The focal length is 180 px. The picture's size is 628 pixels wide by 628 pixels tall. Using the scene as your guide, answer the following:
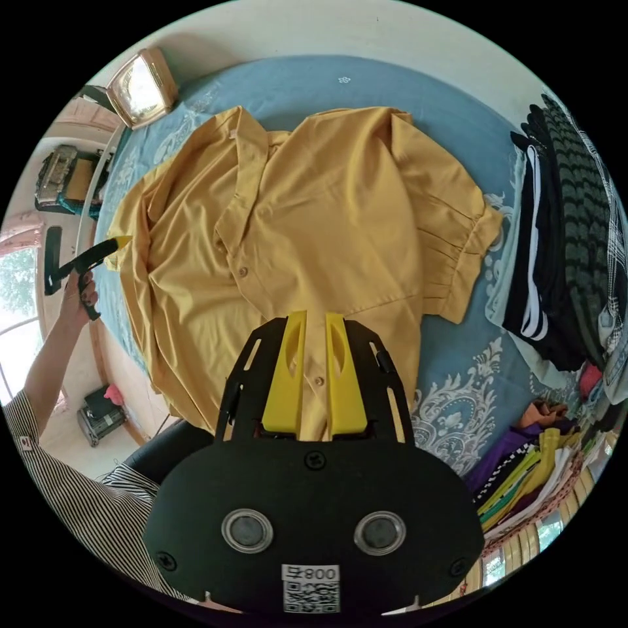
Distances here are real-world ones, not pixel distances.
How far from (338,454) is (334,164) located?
336 millimetres

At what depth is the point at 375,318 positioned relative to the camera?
0.804ft

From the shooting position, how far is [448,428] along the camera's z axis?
278 millimetres

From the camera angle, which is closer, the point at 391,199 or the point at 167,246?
the point at 391,199

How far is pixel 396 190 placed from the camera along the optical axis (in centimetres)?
20.1

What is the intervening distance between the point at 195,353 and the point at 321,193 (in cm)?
40.9

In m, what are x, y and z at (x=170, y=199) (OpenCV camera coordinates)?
(-0.349, -0.289, 0.300)

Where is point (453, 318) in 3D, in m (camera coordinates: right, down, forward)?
(0.217, 0.000, 0.240)

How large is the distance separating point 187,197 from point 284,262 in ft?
0.885

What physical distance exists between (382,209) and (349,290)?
12.4cm

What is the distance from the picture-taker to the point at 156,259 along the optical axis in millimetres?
330

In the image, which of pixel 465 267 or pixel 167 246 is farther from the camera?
pixel 167 246

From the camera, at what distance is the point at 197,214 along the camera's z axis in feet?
0.938

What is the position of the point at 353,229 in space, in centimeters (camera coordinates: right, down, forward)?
(5.6, -12.8, 24.2)

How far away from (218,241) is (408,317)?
331mm

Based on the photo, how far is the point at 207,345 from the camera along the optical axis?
35.4 cm

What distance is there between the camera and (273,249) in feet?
0.899

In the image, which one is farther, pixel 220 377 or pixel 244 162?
pixel 220 377

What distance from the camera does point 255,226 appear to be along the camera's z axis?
273mm

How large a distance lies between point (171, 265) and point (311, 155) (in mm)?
359

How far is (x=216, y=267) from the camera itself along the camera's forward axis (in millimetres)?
308
